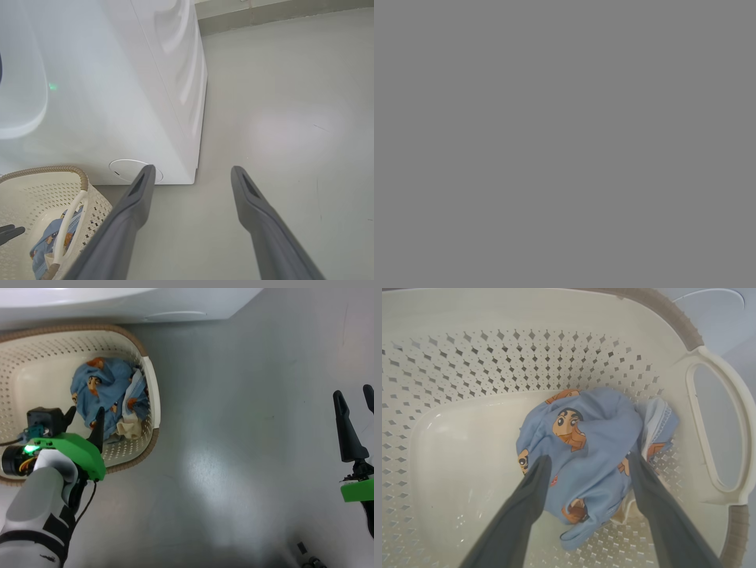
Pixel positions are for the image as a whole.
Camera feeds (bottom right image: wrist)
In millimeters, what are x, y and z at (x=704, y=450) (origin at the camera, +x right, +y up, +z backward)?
(100, -16, -134)

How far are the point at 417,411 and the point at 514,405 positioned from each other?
9.1 centimetres

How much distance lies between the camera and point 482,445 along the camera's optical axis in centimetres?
25.4

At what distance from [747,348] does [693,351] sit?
0.297 meters

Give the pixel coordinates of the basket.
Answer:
[500,357]

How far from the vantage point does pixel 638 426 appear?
0.155 meters

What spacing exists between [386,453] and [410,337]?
0.367 ft

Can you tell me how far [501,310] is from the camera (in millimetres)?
139

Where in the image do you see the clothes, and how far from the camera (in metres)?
[584, 444], 0.154 metres

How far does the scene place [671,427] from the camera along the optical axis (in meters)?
0.151

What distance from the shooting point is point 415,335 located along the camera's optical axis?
14.3 cm

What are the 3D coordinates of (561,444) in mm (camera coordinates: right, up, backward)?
(-6, -13, -169)

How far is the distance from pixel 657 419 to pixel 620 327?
0.253 feet

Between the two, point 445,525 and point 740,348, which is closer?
point 445,525

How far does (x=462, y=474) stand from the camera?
0.248 m

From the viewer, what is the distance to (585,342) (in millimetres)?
164

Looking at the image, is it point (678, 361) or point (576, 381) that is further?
point (576, 381)

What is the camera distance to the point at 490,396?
9.03 inches

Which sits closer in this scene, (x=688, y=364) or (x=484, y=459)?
(x=688, y=364)
